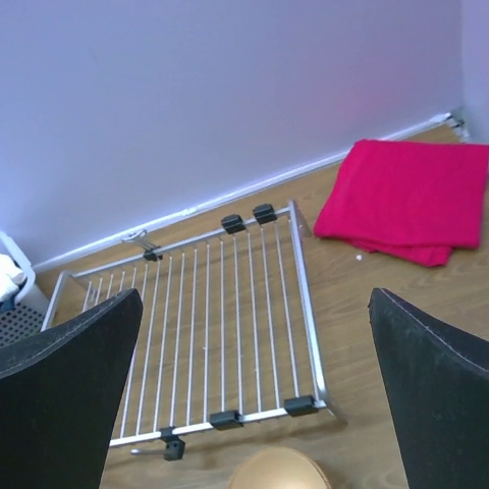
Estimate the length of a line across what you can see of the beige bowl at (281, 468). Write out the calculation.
Physical size ~ 8.6 cm
Edge pixels: (237, 468), (319, 468)
Size in pixels = 319 - 237 = 82 px
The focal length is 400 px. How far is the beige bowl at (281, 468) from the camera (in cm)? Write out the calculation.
Depth = focal length * physical size / size in pixels = 400 * 8.6 / 82 = 42.0 cm
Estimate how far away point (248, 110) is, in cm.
68.8
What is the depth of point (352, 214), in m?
0.621
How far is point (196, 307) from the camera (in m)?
0.651
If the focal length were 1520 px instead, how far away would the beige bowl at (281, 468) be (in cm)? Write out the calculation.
Depth = focal length * physical size / size in pixels = 1520 * 8.6 / 82 = 159.4 cm
